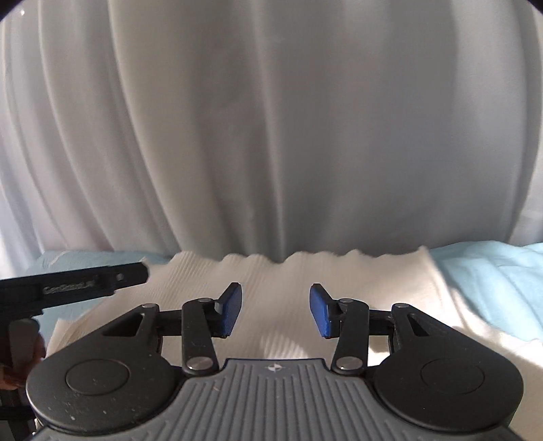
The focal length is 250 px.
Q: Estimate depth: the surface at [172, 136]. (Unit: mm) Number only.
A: 258
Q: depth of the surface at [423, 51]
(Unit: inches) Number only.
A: 6.5
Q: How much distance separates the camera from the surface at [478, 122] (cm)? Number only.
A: 18.3
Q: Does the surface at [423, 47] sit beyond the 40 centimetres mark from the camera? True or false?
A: false
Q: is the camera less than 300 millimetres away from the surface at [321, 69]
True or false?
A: true
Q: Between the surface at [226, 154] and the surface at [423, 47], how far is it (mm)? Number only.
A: 240
